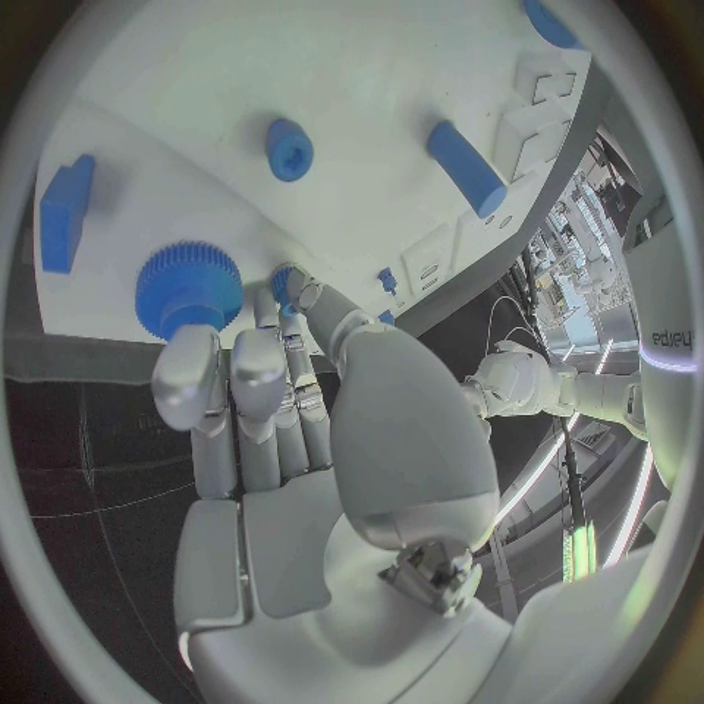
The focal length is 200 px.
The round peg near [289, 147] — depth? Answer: 1.6 in
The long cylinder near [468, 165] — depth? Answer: 2.2 in
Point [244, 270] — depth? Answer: 4.0 in
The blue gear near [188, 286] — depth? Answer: 2.8 in
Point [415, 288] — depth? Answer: 9.3 in
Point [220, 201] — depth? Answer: 2.5 in
